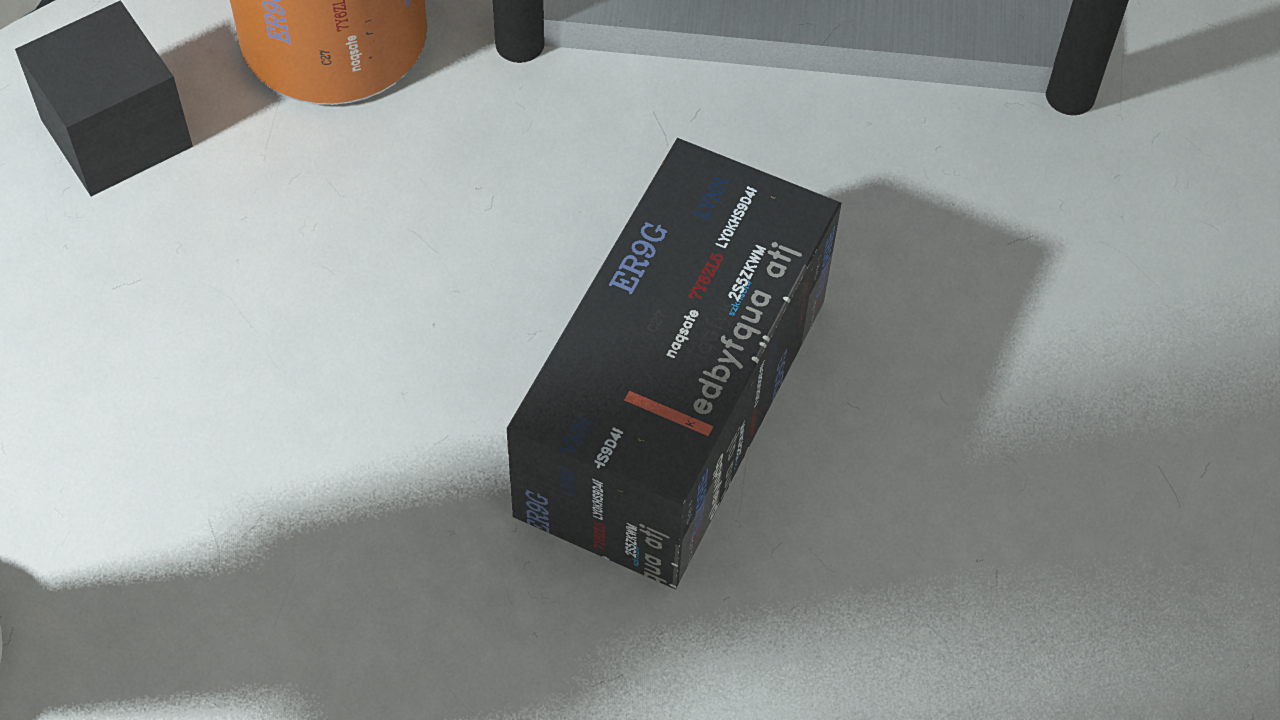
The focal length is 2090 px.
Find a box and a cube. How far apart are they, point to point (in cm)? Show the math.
Box: pixel (671, 362), depth ≈ 68.1 cm
Cube: pixel (105, 97), depth ≈ 75.9 cm
Offset across the image ≈ 22.6 cm
Depth offset = 75.9 − 68.1 = 7.8 cm
Distance = √(offset across the image² + depth offset²) = √(22.6² + 7.8²) = 23.9 cm
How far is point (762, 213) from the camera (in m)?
0.712
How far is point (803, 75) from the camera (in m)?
0.825
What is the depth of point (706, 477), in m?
0.677
